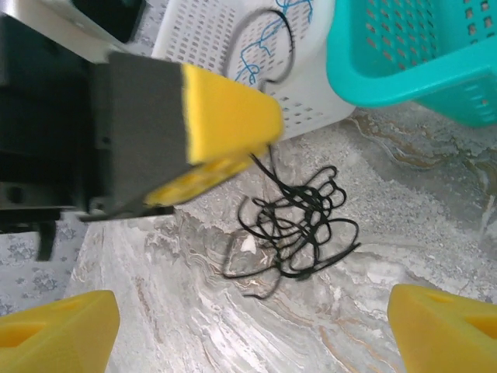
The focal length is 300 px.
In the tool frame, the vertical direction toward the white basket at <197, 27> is up.
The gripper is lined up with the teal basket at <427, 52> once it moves 11.5 centimetres to the right and 6.8 centimetres up.
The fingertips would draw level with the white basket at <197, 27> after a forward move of 40.2 centimetres.
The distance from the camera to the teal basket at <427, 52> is 19.5 centimetres.
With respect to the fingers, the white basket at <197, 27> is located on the left.
